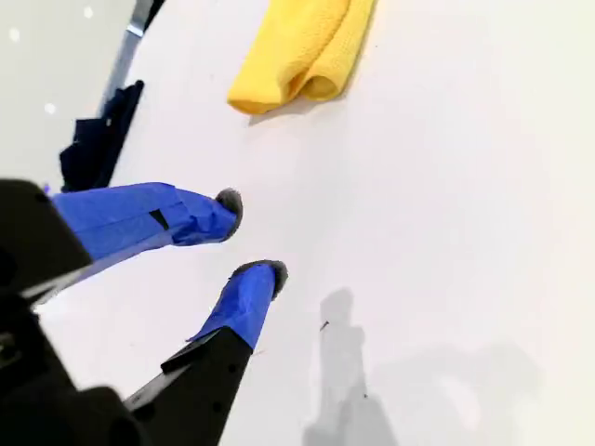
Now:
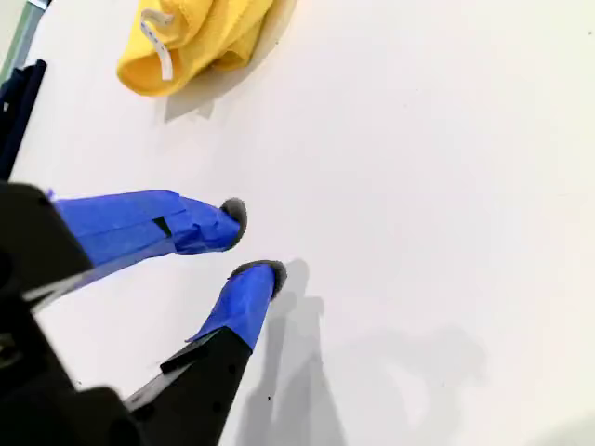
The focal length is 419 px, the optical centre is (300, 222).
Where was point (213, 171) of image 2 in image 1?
[304, 187]
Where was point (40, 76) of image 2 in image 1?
[137, 95]
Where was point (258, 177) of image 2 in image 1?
[351, 195]
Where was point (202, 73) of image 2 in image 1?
[294, 93]
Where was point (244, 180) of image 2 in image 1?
[337, 197]
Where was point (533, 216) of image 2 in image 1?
out of view
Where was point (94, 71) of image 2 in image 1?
[189, 90]
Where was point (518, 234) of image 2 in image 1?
out of view
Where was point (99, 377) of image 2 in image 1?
hidden
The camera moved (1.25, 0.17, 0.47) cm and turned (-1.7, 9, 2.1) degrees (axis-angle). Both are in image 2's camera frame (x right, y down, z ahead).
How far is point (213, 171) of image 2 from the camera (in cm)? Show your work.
Match in image 1: (304, 187)
Lens distortion: small
Corrected for the turn = (304, 187) rotated by (1.7, -9, -2.1) degrees = (236, 175)
Shift in x = 236 - 213 = 23 px
Pixels from centre = 236 - 300 = -64 px
Depth = (focal length * move right - pixels from centre * move ahead) / shift = (419 * 1.25 - (-64) * 0.47) / 23 = (523.75 - (-30.08)) / 23 = 553.83 / 23 = 24.1 cm
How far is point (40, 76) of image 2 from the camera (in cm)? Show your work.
Match in image 1: (137, 95)
Lens distortion: small
Corrected for the turn = (137, 95) rotated by (1.7, -9, -2.1) degrees = (48, 78)
Shift in x = 48 - 40 = 8 px, too small to triangulate
Depth ~ 64.1 cm
